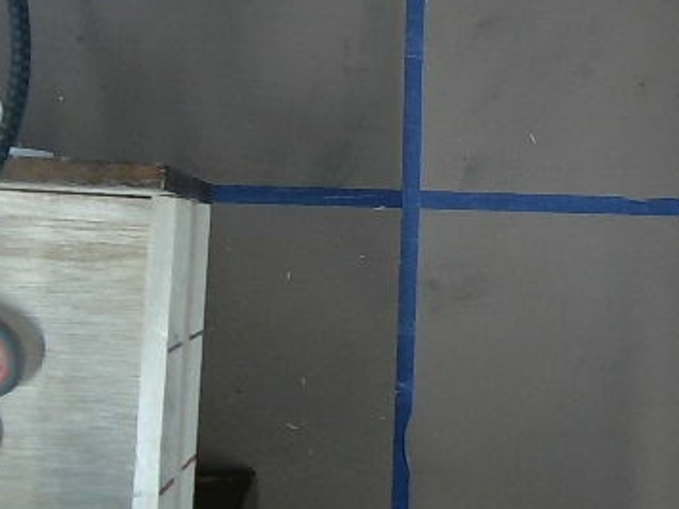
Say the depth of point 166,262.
roughly 0.332 metres
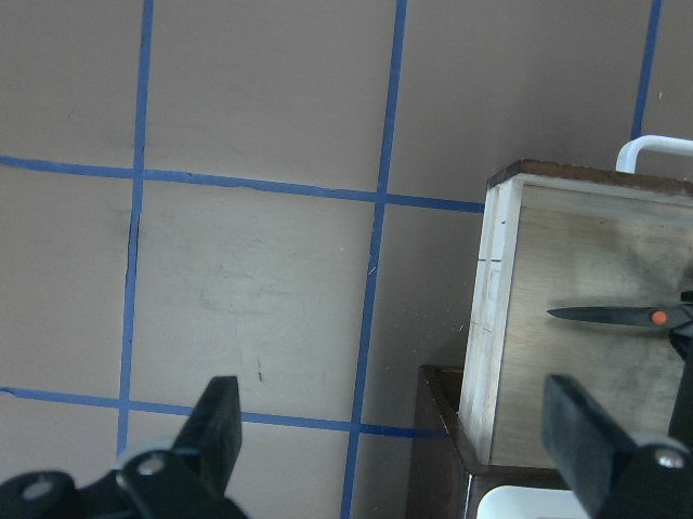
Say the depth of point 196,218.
roughly 0.502 metres
